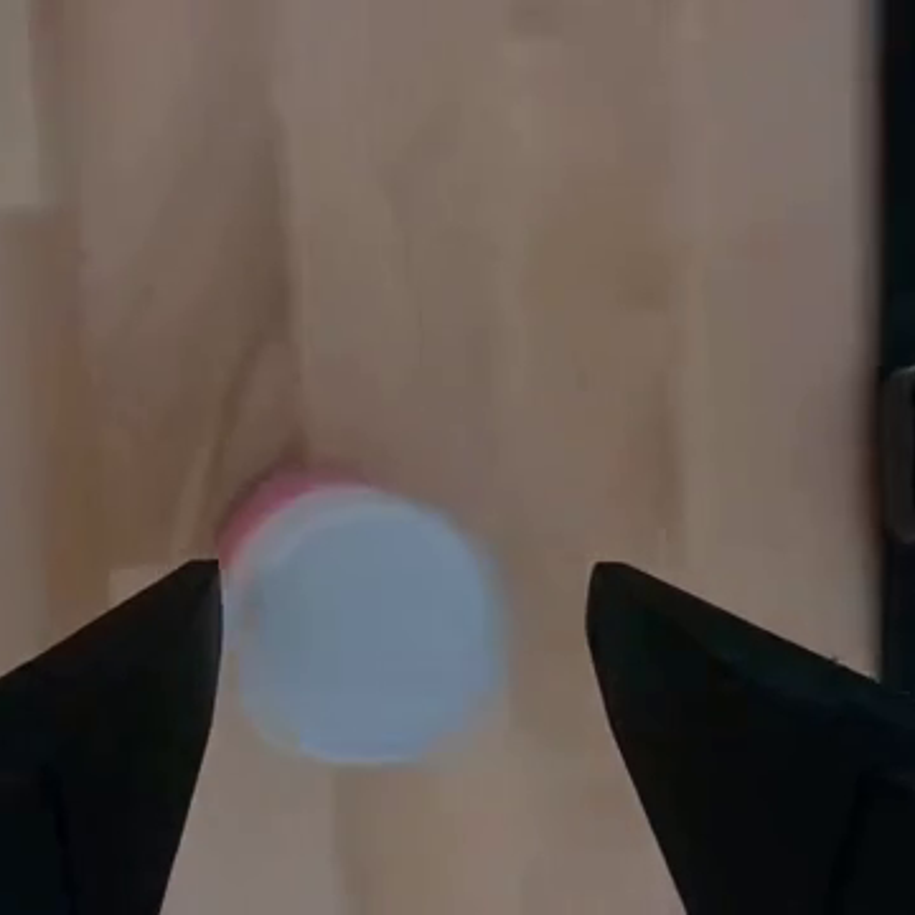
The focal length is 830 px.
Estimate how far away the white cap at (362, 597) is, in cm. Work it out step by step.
Real span ~ 4.0 cm
Edge pixels: (362, 481), (362, 763)
Span in pixels = 763 - 481 = 282 px
Distance from the camera = focal length * real span / span in pixels = 830 * 4.0 / 282 = 11.8 cm
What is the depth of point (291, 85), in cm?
18.3
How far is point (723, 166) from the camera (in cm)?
20.2
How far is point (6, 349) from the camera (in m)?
0.176
